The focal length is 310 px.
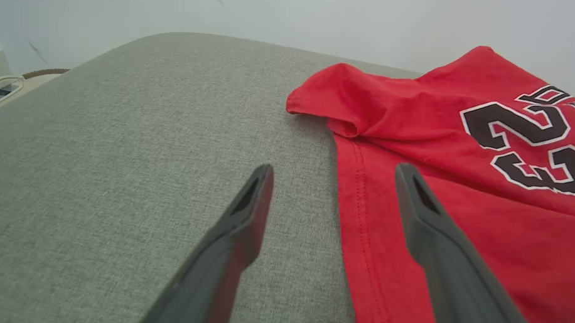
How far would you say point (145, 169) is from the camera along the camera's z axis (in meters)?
0.21

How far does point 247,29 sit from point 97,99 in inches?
14.84

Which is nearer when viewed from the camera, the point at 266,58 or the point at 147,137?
the point at 147,137

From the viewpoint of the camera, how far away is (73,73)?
1.104 ft

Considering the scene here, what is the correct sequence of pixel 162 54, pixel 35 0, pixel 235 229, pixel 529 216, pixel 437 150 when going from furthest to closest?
pixel 35 0 > pixel 162 54 > pixel 437 150 > pixel 529 216 > pixel 235 229

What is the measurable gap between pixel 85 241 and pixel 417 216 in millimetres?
175

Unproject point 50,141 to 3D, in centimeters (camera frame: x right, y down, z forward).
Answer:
(-16.8, -1.5, 23.4)

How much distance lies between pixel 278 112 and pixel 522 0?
1.658 ft

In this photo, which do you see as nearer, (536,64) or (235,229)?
(235,229)

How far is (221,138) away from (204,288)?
0.591ft

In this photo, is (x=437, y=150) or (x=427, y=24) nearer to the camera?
(x=437, y=150)

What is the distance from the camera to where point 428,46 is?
0.53 m

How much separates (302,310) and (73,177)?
16.4 cm

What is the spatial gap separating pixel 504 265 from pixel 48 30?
87.6 cm

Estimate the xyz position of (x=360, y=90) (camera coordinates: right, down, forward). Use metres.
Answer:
(0.055, -0.054, 0.229)

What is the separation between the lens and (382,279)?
0.16 m

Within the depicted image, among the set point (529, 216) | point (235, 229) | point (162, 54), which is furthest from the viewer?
point (162, 54)

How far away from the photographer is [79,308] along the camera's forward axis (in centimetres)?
15.3

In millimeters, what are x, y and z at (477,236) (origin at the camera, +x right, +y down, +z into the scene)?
(112, 45, 170)

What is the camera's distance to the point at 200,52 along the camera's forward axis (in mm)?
375

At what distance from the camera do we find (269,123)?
10.08 inches

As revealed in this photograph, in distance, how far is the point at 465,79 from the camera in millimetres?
274

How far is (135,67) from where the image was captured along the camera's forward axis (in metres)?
0.33
